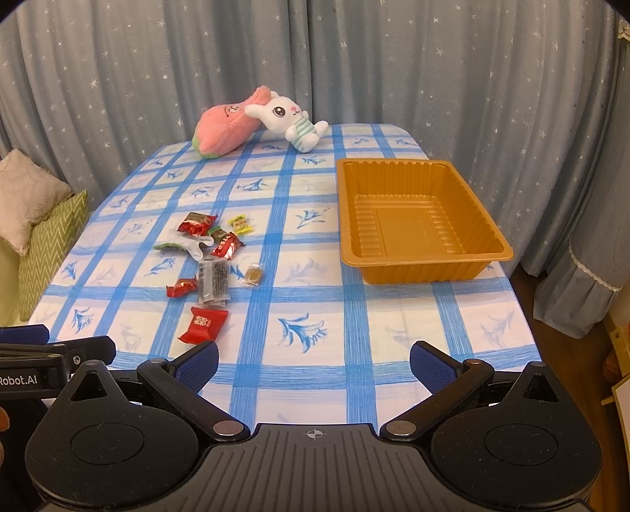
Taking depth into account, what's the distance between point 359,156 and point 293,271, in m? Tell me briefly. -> Point 359,156 and point 293,271 are 0.39 m apart.
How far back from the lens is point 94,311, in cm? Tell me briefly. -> Measured from the camera, point 94,311 is 37 cm away.
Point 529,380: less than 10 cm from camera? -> yes
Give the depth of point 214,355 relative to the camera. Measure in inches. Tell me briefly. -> The z-distance from the camera to point 214,355 is 5 in.
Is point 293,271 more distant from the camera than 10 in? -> yes
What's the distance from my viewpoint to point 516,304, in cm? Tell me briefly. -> The camera sees point 516,304 at a depth of 32 cm.
